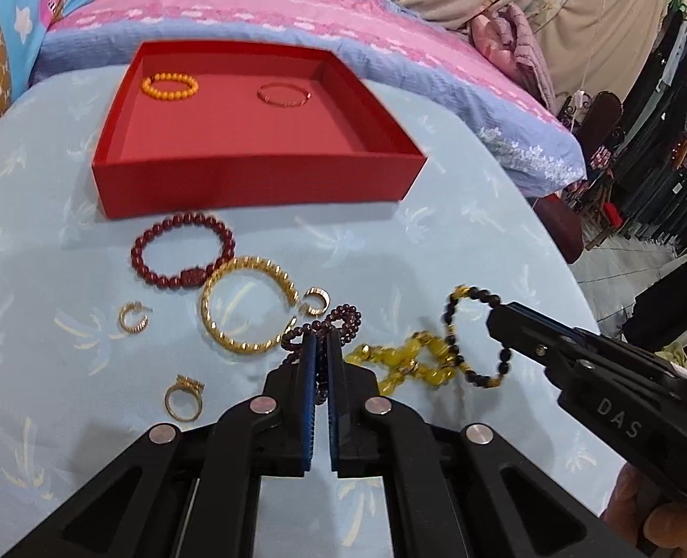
In this picture, how far from the camera is the spot at <571, 210>? Round it. Tell me briefly.

1.13 m or so.

Nearer to camera: the spot at <332, 273>, or the spot at <393, 192>? Tell me briefly.

Should be the spot at <332, 273>.

So how far away from us is the red tray near <262, 177> in this picture? Round it. Answer in a sentence.

It's roughly 0.20 m from the lens.

What's the depth of the spot at <302, 436> in this frame? Round it. Tell me briefly.

Maybe 0.07 m.

Estimate the camera's range to the spot at <307, 437>. Round it. Answer in a sentence.

That's 0.07 m.

Of the spot at <198, 242> and the spot at <221, 336>, which has the smaller depth? Answer in a sentence.

The spot at <221, 336> is in front.

